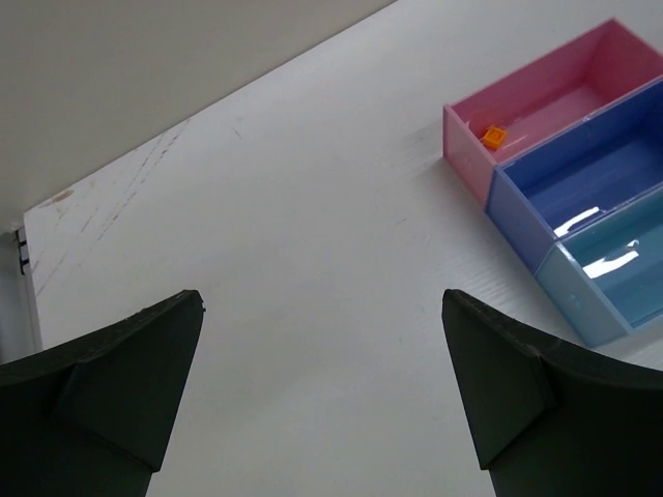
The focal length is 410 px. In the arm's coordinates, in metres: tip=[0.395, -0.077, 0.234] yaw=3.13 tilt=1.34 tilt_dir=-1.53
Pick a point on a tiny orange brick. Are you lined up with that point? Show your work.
Tiny orange brick: at (493, 139)
Spot straight below the gripper: (389, 381)
Gap right in the picture ~ 0.118 m
Gap up in the picture ~ 0.219 m
Picture right, in the arm's axes = (cos(yaw), sin(yaw)) = (cos(3.13), sin(3.13)) = (-1.000, 0.012)
Picture up, in the arm's axes = (-sin(yaw), cos(yaw)) = (-0.012, -1.000)
Move = gap right * picture right + gap up * picture up = 0.118 * (-1.000, 0.012) + 0.219 * (-0.012, -1.000) = (-0.121, -0.218) m
Target = tip + move = (0.395, -0.077) + (-0.121, -0.218) = (0.274, -0.295) m
Length of the move = sqrt((-0.121)**2 + (-0.218)**2) = 0.249 m
Lined up (within 0.02 m)? 0.249 >= 0.02, so no
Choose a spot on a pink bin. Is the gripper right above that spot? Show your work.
Pink bin: at (595, 71)
Spot straight below the gripper: (389, 381)
Gap right in the picture ~ 0.221 m
Gap up in the picture ~ 0.275 m
Picture right, in the arm's axes = (cos(yaw), sin(yaw)) = (cos(3.13), sin(3.13)) = (-1.000, 0.012)
Picture up, in the arm's axes = (-sin(yaw), cos(yaw)) = (-0.012, -1.000)
Move = gap right * picture right + gap up * picture up = 0.221 * (-1.000, 0.012) + 0.275 * (-0.012, -1.000) = (-0.224, -0.272) m
Target = tip + move = (0.395, -0.077) + (-0.224, -0.272) = (0.171, -0.349) m
Length of the move = sqrt((-0.224)**2 + (-0.272)**2) = 0.352 m
Lined up (within 0.02 m)? 0.352 >= 0.02, so no
